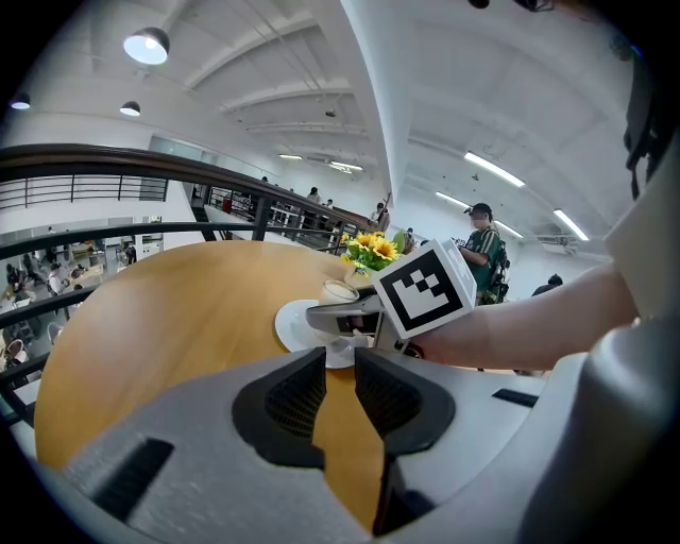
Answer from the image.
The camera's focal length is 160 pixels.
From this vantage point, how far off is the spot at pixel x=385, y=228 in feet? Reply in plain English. Around 9.3 feet.
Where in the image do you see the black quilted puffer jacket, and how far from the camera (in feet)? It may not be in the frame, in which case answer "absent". absent
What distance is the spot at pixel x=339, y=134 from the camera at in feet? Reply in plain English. Somewhere near 13.0 feet.
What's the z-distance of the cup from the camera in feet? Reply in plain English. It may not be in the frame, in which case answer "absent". About 0.7 feet from the camera.
